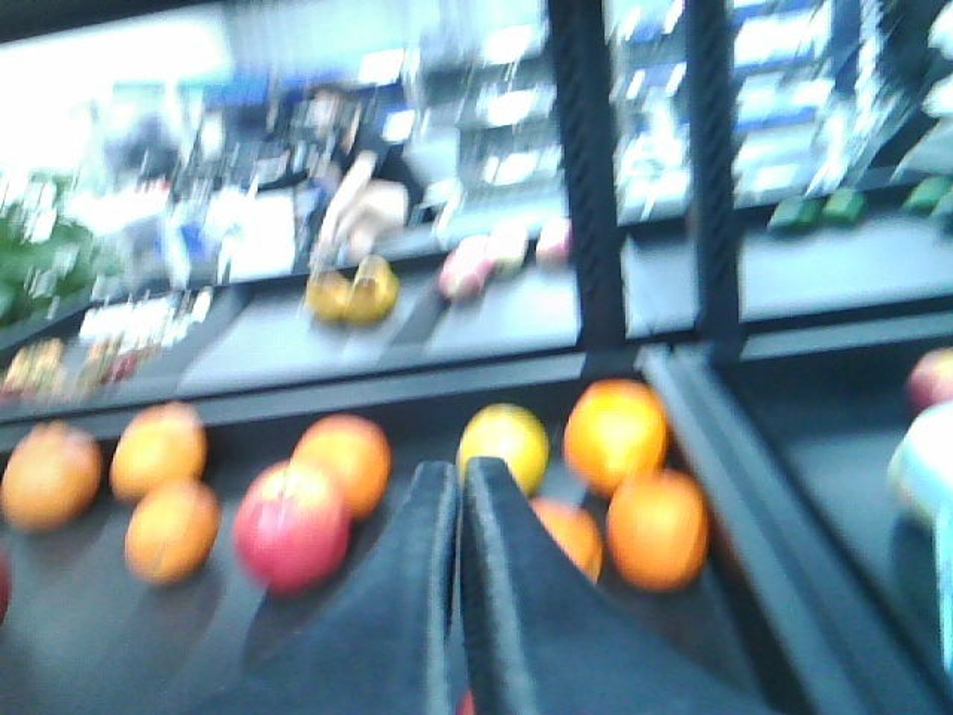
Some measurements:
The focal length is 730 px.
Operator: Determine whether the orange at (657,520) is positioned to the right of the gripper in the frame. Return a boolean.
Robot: True
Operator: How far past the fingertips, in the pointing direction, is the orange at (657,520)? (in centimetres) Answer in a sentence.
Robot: Counting only the direction the gripper points, the orange at (657,520) is ahead of the jaw tips by 33.7 cm.
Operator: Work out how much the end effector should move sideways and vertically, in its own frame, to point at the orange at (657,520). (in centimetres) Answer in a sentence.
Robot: The in-plane displacement from the gripper axis to the orange at (657,520) amounts to 14.8 cm right and 25.2 cm down.
